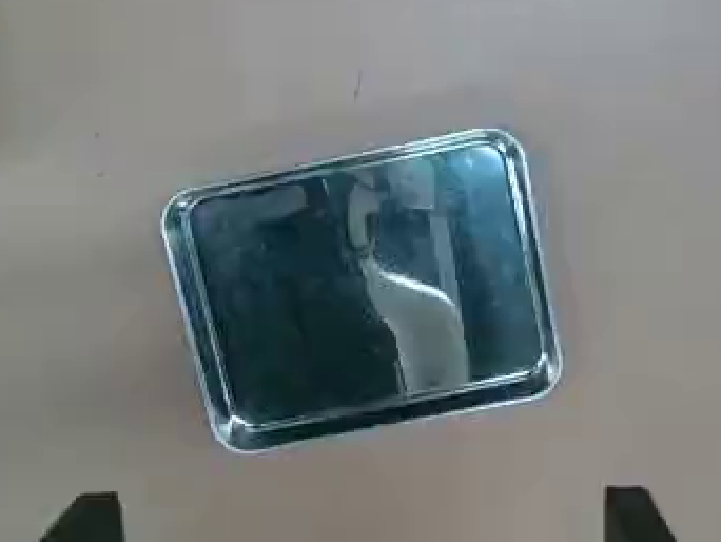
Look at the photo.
In camera coordinates, the tray seen at x=361, y=292 has a depth of 61 cm.
The camera sees the surface at x=232, y=486 at a depth of 66 cm.
The camera sees the surface at x=705, y=509 at a depth of 63 cm.
Seen from the camera, the surface at x=197, y=475 lies at a depth of 66 cm.
The picture puts the surface at x=401, y=408 at a depth of 62 cm.
The z-distance from the camera to the surface at x=608, y=146 is 58 cm.
The picture puts the surface at x=654, y=178 at a depth of 58 cm.
